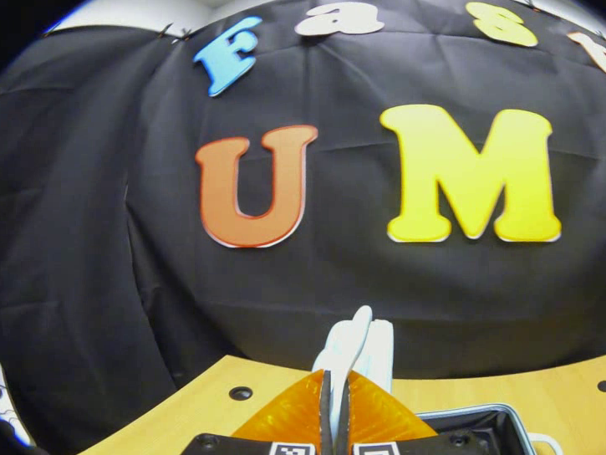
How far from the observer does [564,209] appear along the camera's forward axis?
32.3 cm

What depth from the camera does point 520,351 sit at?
35.9 cm

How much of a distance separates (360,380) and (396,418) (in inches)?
1.76

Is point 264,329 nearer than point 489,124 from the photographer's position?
No

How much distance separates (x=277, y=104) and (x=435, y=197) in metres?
0.418

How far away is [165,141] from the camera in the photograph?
2.128 ft

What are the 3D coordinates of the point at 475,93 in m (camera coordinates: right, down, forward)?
(0.326, -0.326, 0.387)

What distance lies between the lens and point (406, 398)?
1.254 feet

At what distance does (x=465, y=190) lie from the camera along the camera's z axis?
0.406 meters

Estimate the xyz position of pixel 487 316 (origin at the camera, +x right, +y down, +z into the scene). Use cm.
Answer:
(35.2, 18.7, 39.0)

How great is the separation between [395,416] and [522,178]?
506mm

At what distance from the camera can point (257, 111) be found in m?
0.578

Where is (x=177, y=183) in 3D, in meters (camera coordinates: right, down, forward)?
(-0.332, -0.138, 0.638)

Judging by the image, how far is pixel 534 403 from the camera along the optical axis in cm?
24.0

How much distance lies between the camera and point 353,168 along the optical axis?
493mm

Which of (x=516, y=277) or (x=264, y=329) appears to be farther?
(x=264, y=329)

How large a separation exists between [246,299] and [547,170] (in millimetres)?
718

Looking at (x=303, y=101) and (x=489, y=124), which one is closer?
(x=489, y=124)

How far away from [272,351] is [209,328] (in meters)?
0.194

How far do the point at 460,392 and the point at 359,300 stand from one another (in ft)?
1.023

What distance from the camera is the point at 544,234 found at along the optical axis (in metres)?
0.343
